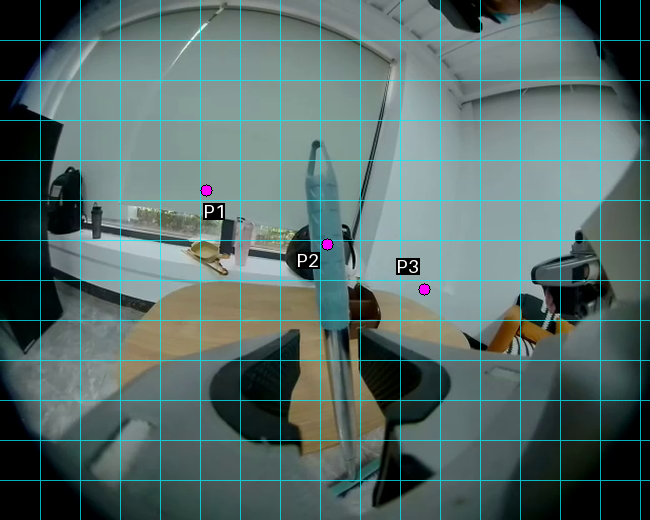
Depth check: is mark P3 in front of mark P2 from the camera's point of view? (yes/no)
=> No
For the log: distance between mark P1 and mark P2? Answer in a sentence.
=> The real-world distance between mark P1 and mark P2 is approximately 1.055 metres.
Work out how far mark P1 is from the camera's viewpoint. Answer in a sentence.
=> The distance from the camera to mark P1 comes out to 0.738 metres.
